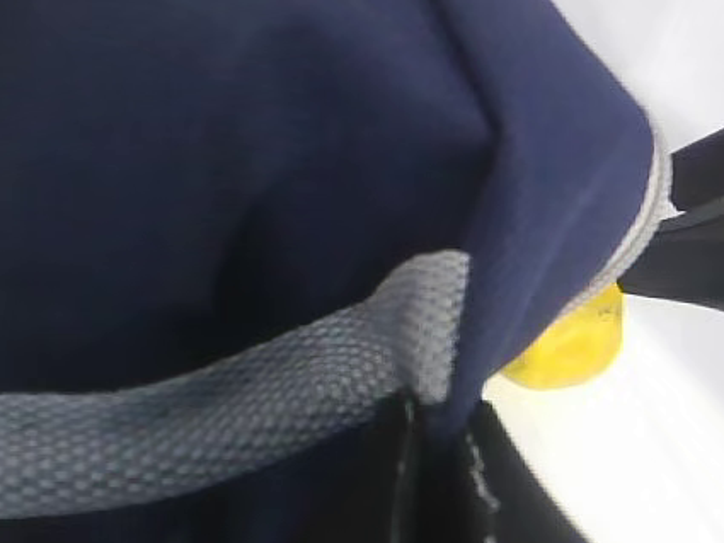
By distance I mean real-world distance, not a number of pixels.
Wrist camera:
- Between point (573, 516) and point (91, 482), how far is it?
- Roughly 30.1 centimeters
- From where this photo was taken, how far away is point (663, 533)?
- Roughly 40.0 centimeters
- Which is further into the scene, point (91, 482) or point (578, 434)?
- Point (578, 434)
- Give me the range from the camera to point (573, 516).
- Roughly 38.2 centimeters
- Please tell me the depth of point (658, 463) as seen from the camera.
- Roughly 41.0 centimeters
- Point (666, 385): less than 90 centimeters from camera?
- Yes
